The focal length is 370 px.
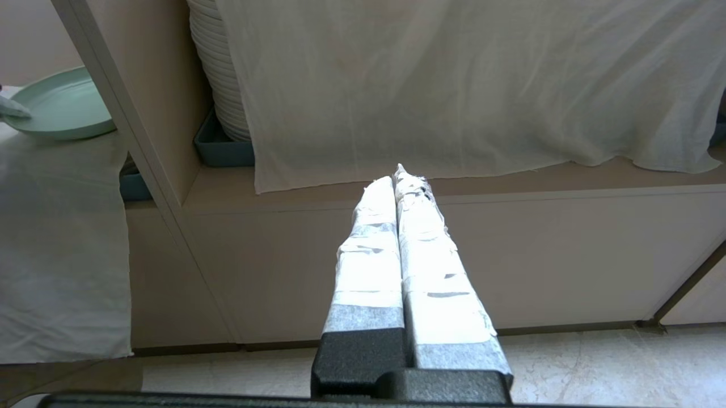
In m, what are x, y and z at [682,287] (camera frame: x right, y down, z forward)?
(0.587, 0.147, 0.665)

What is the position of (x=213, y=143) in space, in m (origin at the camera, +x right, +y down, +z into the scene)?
(-0.211, -0.091, 0.513)

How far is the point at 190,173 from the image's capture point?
50.6cm

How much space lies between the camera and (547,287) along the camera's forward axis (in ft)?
2.064

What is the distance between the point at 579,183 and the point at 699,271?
1.160ft

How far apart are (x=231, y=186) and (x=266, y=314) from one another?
10.04 inches

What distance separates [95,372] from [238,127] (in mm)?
610

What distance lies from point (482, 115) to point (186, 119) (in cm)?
40.3

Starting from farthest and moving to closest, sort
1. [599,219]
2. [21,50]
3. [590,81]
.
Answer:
[21,50], [599,219], [590,81]

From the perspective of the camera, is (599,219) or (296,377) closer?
(599,219)

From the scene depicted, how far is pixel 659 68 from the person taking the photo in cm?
47.0

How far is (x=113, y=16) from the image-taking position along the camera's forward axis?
355mm

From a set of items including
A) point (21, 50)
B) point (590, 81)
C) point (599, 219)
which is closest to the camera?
point (590, 81)

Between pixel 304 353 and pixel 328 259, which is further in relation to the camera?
pixel 304 353

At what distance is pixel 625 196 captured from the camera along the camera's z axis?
19.77 inches

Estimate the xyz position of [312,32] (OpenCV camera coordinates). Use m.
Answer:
(-0.059, -0.206, 0.426)

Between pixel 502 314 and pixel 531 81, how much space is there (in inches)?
16.49

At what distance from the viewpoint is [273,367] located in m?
0.725

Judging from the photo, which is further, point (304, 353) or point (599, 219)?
point (304, 353)

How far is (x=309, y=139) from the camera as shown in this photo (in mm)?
501

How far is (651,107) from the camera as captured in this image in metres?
0.493

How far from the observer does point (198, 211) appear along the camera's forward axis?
1.580 feet

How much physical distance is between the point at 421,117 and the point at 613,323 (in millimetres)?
611
